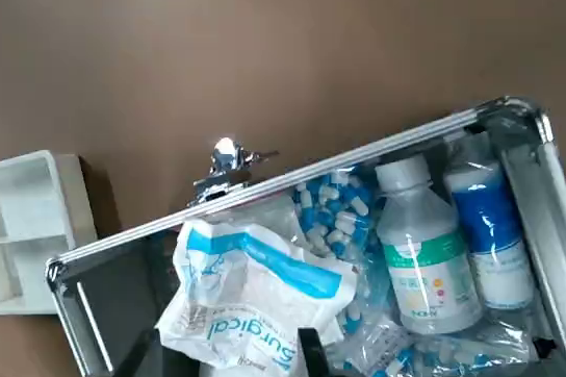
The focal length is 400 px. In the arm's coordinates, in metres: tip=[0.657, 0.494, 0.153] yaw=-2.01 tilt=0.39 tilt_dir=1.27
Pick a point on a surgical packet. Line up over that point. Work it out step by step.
Surgical packet: pixel (248, 304)
Going straight down, the gripper lands at: (276, 293)
Error right in the image ~ -0.017 m
Error up in the image ~ -0.009 m
Image right, in the arm's axes = (cos(yaw), sin(yaw)) = (cos(-2.01), sin(-2.01)) = (-0.425, -0.905)
Image up, in the arm's axes = (-sin(yaw), cos(yaw)) = (0.905, -0.425)
Move = error right * image right + error up * image up = -0.017 * (-0.425, -0.905) + (-0.009) * (0.905, -0.425) = (-0.001, 0.019) m
Goal = tip + move = (0.657, 0.494) + (-0.001, 0.019) = (0.656, 0.513) m
Distance to move = sqrt((-0.001)**2 + 0.019**2) = 0.019 m
Already lined up (within 0.02 m)? 0.019 < 0.02, so yes
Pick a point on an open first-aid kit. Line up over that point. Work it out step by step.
Open first-aid kit: pixel (502, 117)
Going straight down, the gripper lands at: (276, 293)
Error right in the image ~ 0.088 m
Error up in the image ~ 0.085 m
Image right, in the arm's axes = (cos(yaw), sin(yaw)) = (cos(-2.01), sin(-2.01)) = (-0.425, -0.905)
Image up, in the arm's axes = (-sin(yaw), cos(yaw)) = (0.905, -0.425)
Move = error right * image right + error up * image up = 0.088 * (-0.425, -0.905) + 0.085 * (0.905, -0.425) = (0.040, -0.116) m
Goal = tip + move = (0.657, 0.494) + (0.040, -0.116) = (0.697, 0.378) m
Distance to move = sqrt(0.040**2 + (-0.116)**2) = 0.123 m
Already lined up (within 0.02 m)? 0.123 >= 0.02, so no
